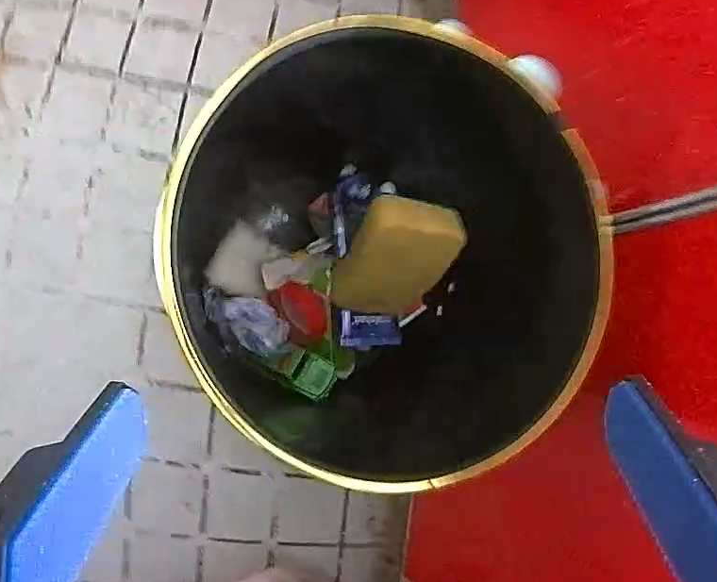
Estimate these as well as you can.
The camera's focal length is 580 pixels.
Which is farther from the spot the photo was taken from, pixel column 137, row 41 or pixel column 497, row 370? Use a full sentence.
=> As for pixel column 137, row 41 and pixel column 497, row 370, the farther away is pixel column 137, row 41.
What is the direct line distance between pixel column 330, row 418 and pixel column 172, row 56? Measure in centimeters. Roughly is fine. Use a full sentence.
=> Measured point to point, pixel column 330, row 418 and pixel column 172, row 56 are 60 cm apart.
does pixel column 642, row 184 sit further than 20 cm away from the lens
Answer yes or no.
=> Yes
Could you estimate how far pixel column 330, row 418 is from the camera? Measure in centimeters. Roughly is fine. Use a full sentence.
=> In camera coordinates, pixel column 330, row 418 has a depth of 39 cm.
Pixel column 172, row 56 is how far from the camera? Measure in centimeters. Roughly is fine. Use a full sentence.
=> The estimated depth of pixel column 172, row 56 from the camera is 75 cm.
